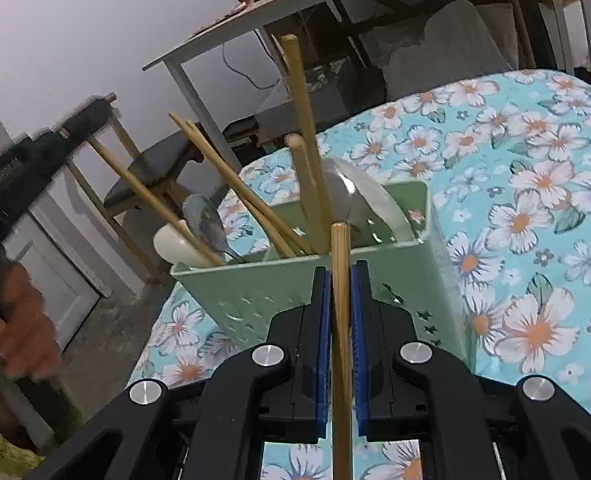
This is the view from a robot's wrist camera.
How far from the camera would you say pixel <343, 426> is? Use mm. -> I'd estimate 107 millimeters.
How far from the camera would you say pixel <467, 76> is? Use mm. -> I'd estimate 1177 millimeters.
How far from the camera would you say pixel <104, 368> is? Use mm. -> I'd estimate 1314 millimeters.
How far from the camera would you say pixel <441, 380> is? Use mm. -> I'd estimate 72 millimeters.
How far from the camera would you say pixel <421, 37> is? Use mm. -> I'd estimate 1188 millimeters.
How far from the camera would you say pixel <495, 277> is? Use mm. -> I'd estimate 301 millimeters.
